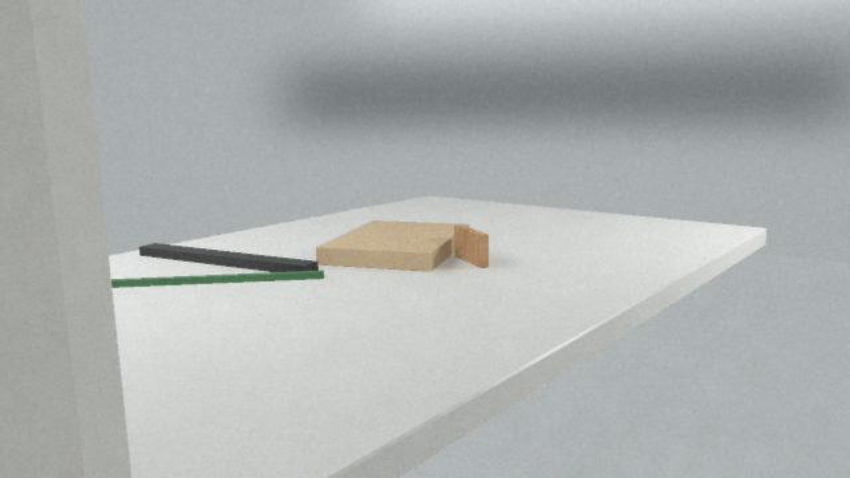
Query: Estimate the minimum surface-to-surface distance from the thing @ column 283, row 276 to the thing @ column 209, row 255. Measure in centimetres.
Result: 0.7
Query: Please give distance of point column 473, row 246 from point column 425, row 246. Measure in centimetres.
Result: 6.4
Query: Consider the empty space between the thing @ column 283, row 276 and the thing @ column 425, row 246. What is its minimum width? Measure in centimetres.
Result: 5.7
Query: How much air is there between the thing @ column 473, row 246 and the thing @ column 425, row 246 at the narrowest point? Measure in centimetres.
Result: 0.6
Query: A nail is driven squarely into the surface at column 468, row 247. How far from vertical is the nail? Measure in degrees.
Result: 90
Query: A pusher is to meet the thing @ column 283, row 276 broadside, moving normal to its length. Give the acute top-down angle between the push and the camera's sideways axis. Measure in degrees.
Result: 84
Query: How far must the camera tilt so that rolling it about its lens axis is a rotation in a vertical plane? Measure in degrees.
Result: 11
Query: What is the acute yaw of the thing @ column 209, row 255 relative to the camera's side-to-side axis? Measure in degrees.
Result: 27
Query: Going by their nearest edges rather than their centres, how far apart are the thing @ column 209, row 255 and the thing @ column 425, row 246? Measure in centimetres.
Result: 2.7
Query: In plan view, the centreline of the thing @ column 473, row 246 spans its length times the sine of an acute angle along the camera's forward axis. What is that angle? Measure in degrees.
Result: 67
